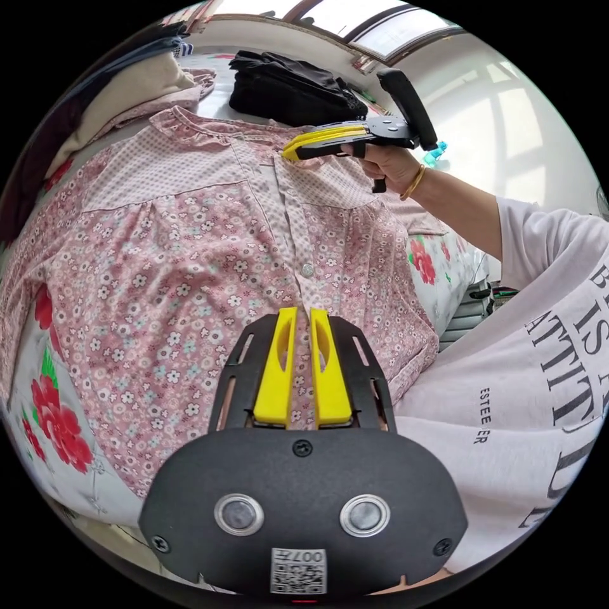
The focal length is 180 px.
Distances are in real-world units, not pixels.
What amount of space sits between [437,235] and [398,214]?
0.35 m

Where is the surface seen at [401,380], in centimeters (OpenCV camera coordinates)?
(18.2, 13.8, 30.5)

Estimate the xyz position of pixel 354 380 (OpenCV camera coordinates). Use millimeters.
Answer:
(20, 31, 74)

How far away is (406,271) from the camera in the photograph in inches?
14.54

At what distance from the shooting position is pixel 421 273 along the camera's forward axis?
0.46 meters

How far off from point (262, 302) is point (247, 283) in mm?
29

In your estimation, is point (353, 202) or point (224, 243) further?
point (353, 202)

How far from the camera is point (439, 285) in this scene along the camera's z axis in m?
0.51

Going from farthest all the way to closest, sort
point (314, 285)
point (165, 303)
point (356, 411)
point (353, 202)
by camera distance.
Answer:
point (353, 202) > point (314, 285) > point (165, 303) > point (356, 411)

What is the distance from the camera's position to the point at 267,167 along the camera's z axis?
244mm

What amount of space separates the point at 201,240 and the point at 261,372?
194 mm

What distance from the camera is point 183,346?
0.537 feet

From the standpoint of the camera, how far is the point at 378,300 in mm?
301

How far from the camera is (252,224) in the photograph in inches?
8.63

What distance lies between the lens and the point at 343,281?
27.6 centimetres

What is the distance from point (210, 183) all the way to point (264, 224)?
0.11 metres

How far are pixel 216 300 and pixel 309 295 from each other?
0.12 metres

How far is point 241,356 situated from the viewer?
8.3 centimetres

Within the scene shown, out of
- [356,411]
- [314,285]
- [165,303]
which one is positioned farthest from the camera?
[314,285]

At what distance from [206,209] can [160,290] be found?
0.400ft

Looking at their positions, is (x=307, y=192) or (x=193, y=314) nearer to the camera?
(x=193, y=314)

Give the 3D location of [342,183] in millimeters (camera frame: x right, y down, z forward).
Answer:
(70, -263, 311)
